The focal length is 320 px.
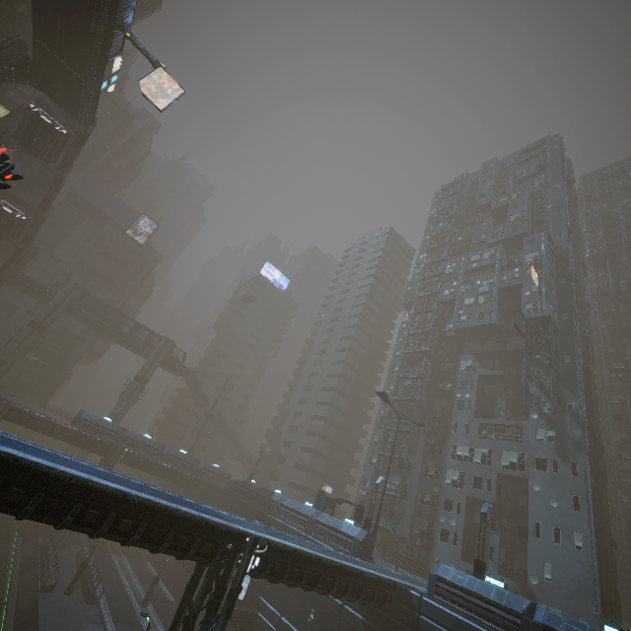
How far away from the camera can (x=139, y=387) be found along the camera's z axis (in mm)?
53875

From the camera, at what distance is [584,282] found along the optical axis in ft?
151

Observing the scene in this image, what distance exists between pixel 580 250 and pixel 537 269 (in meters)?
16.5

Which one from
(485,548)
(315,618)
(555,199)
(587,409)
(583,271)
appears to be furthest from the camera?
(555,199)

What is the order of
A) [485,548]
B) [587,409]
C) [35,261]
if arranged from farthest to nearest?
1. [35,261]
2. [587,409]
3. [485,548]

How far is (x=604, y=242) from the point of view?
65.7 m

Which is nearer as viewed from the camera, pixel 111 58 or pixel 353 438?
pixel 111 58

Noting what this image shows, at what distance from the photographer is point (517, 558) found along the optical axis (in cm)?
3266

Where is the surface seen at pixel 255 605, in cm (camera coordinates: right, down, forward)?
(-544, 2649, 2878)

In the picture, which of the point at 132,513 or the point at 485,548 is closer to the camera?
the point at 132,513

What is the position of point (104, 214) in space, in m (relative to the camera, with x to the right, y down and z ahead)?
(-47.17, -22.54, 70.38)

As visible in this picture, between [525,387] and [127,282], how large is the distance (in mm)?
74126

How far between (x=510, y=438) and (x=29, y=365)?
75.0 metres

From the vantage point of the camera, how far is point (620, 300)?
58688 mm

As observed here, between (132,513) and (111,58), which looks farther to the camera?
(111,58)

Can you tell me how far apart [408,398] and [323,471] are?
22.7 meters

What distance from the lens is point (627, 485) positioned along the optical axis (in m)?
44.4

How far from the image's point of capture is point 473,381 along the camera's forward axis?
42.6 meters

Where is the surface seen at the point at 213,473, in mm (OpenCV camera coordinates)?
(-15778, 24467, 48781)

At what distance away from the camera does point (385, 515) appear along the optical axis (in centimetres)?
3856

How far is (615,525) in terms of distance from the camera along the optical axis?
4506cm

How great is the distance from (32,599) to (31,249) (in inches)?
1583

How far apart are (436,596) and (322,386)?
4442 centimetres
